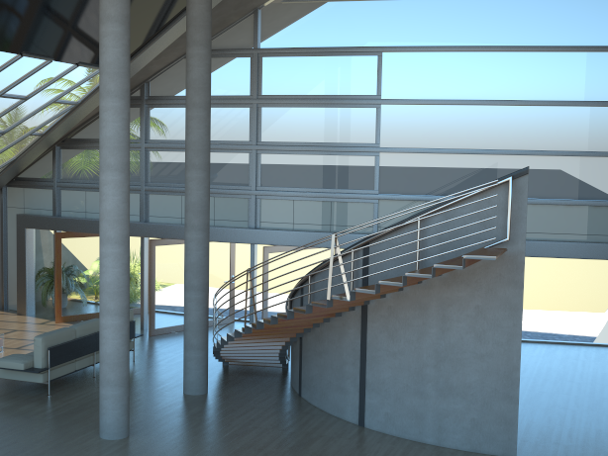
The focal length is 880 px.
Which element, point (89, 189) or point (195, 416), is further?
point (89, 189)

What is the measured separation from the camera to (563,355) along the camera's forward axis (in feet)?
55.0

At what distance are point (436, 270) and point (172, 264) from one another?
917cm

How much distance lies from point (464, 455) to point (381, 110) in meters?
7.45

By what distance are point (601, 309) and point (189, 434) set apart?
14.0 meters

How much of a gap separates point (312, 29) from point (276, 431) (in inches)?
321

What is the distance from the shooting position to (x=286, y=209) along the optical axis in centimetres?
1710

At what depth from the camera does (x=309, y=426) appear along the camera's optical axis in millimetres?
12052

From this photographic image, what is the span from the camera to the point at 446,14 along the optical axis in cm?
1603

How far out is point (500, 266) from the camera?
10.8 metres

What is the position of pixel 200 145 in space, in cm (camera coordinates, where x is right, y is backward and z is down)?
(-155, -1323, -124)

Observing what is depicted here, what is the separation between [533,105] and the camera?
15788 millimetres

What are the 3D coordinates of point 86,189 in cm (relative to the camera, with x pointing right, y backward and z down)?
(-468, -1898, -83)

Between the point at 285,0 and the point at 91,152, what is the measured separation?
214 inches

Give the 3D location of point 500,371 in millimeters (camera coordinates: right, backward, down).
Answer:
(2450, -10898, 1789)

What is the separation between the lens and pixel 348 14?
1647 centimetres

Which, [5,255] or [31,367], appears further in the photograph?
[5,255]

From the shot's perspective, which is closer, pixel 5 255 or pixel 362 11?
pixel 362 11

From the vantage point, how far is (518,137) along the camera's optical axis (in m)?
15.9

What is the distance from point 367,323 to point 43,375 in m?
5.09

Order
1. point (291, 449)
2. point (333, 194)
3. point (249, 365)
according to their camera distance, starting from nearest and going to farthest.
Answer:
1. point (291, 449)
2. point (249, 365)
3. point (333, 194)

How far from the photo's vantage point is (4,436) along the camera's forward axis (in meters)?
11.4

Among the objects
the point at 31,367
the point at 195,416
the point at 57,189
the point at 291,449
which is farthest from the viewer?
the point at 57,189
